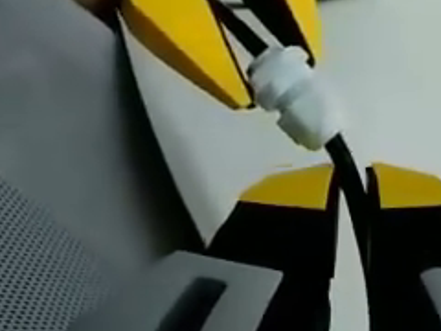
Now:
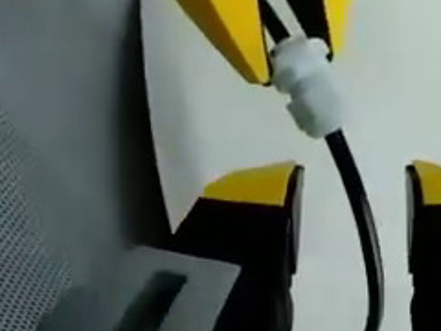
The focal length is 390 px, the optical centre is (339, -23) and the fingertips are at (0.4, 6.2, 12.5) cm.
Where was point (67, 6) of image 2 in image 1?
[57, 71]
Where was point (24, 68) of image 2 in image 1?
[31, 137]
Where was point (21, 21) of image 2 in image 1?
[17, 92]
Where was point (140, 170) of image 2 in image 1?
[166, 204]
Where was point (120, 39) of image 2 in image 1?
[116, 89]
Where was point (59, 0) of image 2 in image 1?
[49, 68]
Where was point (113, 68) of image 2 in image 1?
[115, 118]
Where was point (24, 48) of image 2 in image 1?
[26, 118]
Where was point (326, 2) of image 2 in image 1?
[291, 6]
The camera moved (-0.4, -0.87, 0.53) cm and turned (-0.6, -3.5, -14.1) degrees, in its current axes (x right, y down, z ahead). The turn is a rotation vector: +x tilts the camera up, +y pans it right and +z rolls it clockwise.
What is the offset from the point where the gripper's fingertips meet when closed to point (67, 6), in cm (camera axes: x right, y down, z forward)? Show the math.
Same point in image 1: (57, 71)
Lens distortion: too large to triangulate
Depth by eye ≈ 24.9 cm
Right of the camera ≈ -21.2 cm
Down from the camera ≈ 2.3 cm
Offset = (right, down, depth) − fingertips = (-21.2, 2.3, 24.9) − (0.4, 6.2, 12.5) = (-21.6, -3.9, 12.4) cm
Between the fingers? no
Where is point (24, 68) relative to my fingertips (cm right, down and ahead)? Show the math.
Same point in image 1: (31, 137)
Lens distortion: too large to triangulate
Depth by eye ≈ 18.9 cm
Right of the camera ≈ -20.7 cm
Down from the camera ≈ 6.0 cm
Offset = (right, down, depth) − fingertips = (-20.7, 6.0, 18.9) − (0.4, 6.2, 12.5) = (-21.1, -0.2, 6.4) cm
Between the fingers? no
